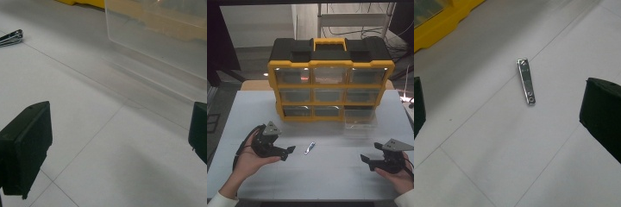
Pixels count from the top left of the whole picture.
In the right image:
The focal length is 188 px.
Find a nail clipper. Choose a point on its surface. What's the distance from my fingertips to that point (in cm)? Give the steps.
Where the fingertips would meet: at (499, 95), depth ≈ 10.8 cm
Nail clipper: at (526, 80), depth ≈ 21.8 cm
Forward = object depth - fingertip depth = 21.8 - 10.8 = 11.0 cm
Right of the fingertips ≈ 3.7 cm
Down from the fingertips ≈ -2.2 cm
Straight-line distance = √(forward² + right² + down²) = √(11.0² + 3.7² + (-2.2)²) = 11.8 cm
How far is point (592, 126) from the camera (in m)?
0.09
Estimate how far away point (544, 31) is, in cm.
25.9
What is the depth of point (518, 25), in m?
0.26
